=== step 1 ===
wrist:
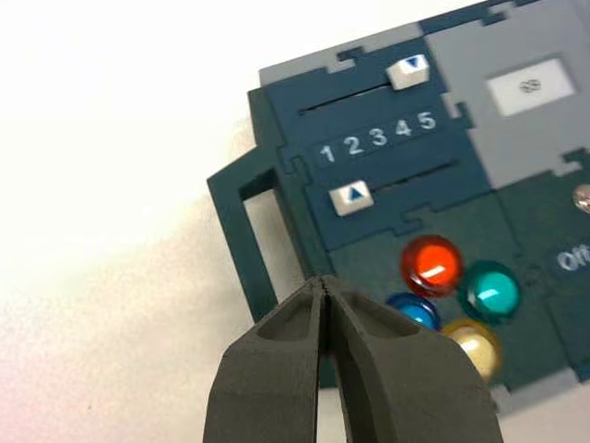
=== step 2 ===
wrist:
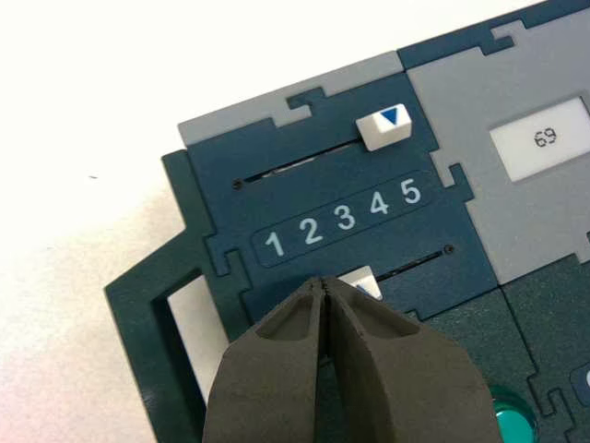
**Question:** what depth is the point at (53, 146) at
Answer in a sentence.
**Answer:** The camera is separated from the point at (53, 146) by 24.2 cm.

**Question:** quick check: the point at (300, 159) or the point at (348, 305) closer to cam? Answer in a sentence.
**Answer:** Looking at the point at (300, 159) and the point at (348, 305), what sits nearer the lens is the point at (348, 305).

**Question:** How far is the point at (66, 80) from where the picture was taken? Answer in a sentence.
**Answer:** The distance from the camera to the point at (66, 80) comes out to 24.8 cm.

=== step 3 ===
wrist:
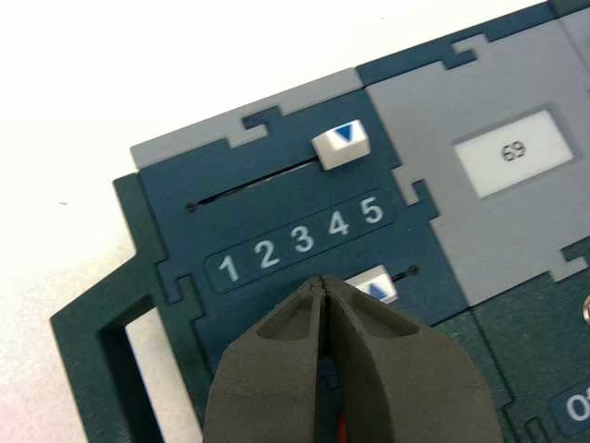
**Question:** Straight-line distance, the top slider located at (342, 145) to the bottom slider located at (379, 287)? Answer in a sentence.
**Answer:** The distance from the top slider located at (342, 145) to the bottom slider located at (379, 287) is 5.4 cm.

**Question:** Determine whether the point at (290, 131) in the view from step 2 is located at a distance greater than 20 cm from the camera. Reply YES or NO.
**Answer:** NO.

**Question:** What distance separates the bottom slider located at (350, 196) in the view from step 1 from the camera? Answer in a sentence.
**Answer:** Looking through the camera, the bottom slider located at (350, 196) in the view from step 1 is about 20.0 cm away.

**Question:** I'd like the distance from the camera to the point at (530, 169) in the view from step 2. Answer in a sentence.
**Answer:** The distance between the lens and the point at (530, 169) in the view from step 2 is 17.2 cm.

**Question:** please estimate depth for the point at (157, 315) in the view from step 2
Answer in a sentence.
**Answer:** The point at (157, 315) in the view from step 2 has a depth from the camera of 15.2 cm.

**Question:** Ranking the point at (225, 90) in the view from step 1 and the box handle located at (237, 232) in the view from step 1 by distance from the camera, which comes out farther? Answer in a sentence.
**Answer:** Of the point at (225, 90) in the view from step 1 and the box handle located at (237, 232) in the view from step 1, the more distant from the viewpoint is the point at (225, 90) in the view from step 1.

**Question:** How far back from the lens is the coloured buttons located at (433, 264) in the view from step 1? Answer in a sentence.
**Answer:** The coloured buttons located at (433, 264) in the view from step 1 appears at a camera distance of 20.2 cm.

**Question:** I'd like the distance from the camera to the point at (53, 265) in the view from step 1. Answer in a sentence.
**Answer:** By my estimate, the point at (53, 265) in the view from step 1 is 28.8 cm from the camera.

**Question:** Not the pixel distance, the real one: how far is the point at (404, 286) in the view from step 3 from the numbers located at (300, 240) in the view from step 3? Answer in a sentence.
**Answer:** Taking depth into account, the point at (404, 286) in the view from step 3 and the numbers located at (300, 240) in the view from step 3 are 4.3 cm apart.

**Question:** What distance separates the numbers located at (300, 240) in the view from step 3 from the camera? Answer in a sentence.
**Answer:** The photo places the numbers located at (300, 240) in the view from step 3 at a depth of 15.4 cm.

